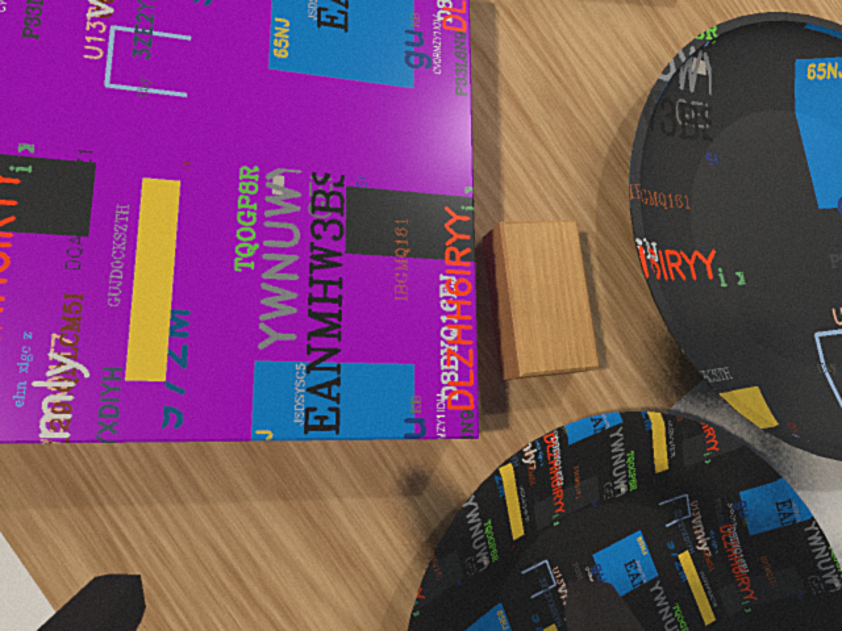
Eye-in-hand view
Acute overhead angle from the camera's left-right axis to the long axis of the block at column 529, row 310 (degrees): 84 deg
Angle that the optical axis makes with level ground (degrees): 73 deg
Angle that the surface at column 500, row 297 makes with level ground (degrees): 90 deg
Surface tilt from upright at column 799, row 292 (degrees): 90 deg
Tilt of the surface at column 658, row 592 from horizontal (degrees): 0 deg
